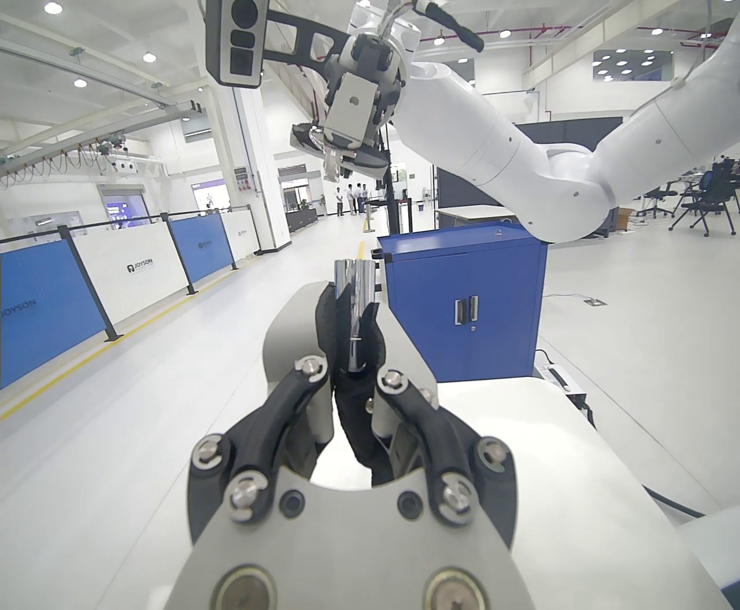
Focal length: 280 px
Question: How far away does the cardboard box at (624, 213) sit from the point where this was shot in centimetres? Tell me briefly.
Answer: 374.1 cm or so.

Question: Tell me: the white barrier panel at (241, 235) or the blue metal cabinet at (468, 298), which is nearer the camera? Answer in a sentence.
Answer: Pretty sure it's the blue metal cabinet.

